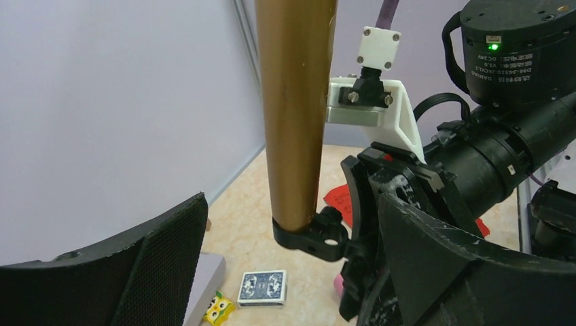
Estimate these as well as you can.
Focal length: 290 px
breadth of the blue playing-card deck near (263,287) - 0.064 metres.
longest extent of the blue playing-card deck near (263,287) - 0.092 metres.
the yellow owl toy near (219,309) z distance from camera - 0.540 metres.
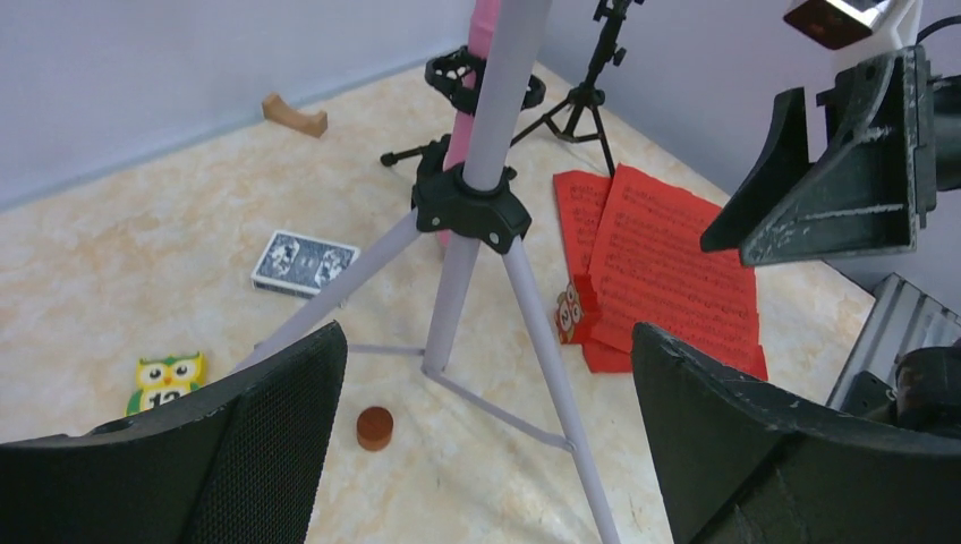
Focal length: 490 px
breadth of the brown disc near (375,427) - 0.028 metres.
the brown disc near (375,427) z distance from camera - 0.392 metres.
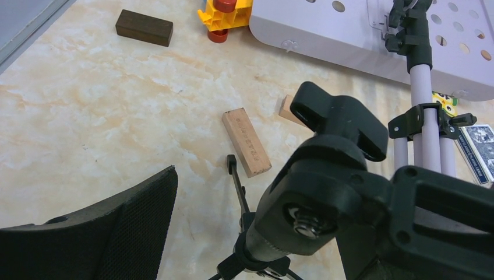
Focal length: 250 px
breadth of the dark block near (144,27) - 0.031 metres.
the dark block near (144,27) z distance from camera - 0.293 metres.
